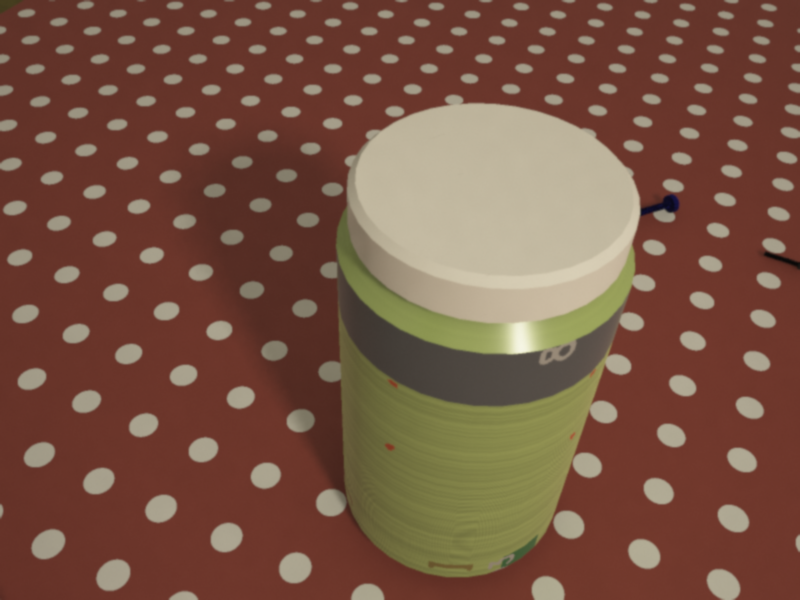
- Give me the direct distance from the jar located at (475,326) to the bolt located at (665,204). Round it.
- About 10 inches apart.
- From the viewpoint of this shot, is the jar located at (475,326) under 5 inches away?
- nope
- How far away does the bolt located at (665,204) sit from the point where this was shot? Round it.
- About 16 inches.
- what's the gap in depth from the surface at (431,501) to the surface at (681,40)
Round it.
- The gap is 12 inches.
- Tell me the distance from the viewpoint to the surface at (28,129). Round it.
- Close to 18 inches.
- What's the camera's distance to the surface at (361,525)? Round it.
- Approximately 11 inches.
